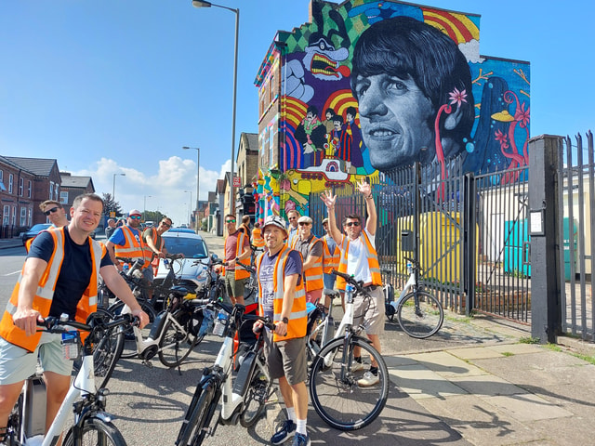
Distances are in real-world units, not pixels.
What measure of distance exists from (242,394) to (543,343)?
5049 millimetres

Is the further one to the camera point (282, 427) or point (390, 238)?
point (390, 238)

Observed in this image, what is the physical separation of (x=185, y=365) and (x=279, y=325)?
2916 mm

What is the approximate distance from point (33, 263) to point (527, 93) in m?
26.0

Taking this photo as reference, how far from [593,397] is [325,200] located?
3633mm

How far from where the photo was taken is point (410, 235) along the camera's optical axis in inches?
363

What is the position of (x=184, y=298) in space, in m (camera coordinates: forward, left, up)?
(5.14, 1.44, -0.97)

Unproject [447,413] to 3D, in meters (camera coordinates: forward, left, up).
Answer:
(3.89, -1.45, -1.85)

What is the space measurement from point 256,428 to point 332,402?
0.78m

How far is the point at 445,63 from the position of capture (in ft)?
69.4

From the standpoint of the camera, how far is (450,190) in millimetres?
8531

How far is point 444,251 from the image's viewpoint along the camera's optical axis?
363 inches

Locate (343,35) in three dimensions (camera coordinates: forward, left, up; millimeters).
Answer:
(19812, -2269, 9235)

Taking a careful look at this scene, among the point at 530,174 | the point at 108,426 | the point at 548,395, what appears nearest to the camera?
the point at 108,426

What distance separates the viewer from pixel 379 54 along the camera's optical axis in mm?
20281

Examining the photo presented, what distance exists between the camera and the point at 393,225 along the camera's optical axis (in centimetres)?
1057

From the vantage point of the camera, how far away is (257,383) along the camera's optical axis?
3.56 metres

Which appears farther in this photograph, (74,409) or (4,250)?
(4,250)

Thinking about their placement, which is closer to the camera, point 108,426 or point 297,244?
point 108,426

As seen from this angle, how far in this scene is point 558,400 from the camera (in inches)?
165

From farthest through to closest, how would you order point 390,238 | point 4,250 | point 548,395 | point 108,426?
point 4,250 > point 390,238 > point 548,395 > point 108,426

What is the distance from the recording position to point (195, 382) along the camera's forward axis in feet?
15.9

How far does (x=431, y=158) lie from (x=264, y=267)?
19227 mm
